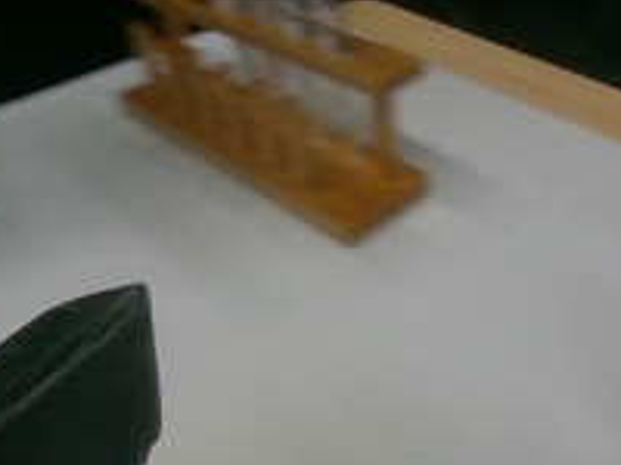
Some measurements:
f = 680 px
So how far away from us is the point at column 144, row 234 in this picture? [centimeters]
40.6 centimetres

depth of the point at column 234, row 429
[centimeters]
29.0 centimetres

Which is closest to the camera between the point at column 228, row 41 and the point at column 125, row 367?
the point at column 125, row 367

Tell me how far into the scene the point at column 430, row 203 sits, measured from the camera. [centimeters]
39.6 centimetres

